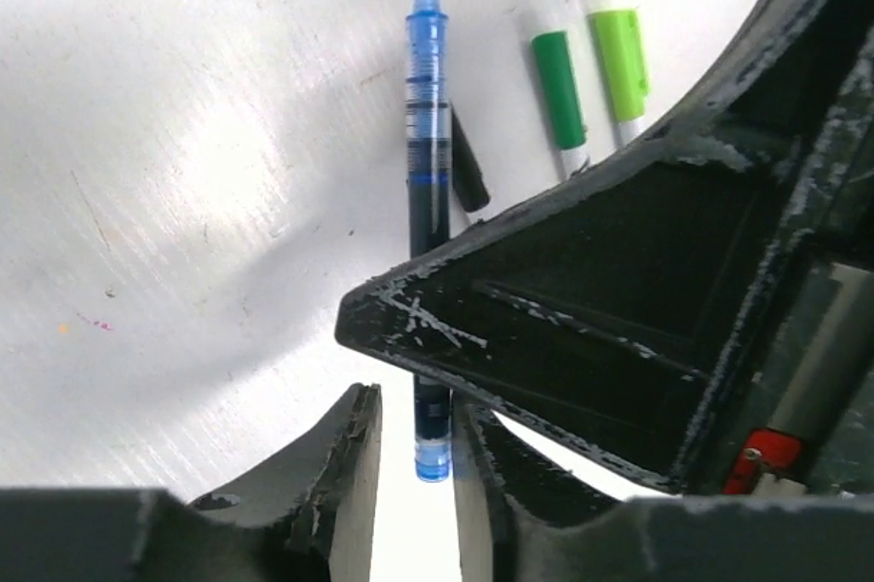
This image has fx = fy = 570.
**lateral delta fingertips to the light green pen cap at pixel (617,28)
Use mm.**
Estimate: 74 mm right.

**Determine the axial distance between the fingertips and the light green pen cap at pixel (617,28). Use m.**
Roughly 0.140 m ahead of the tips.

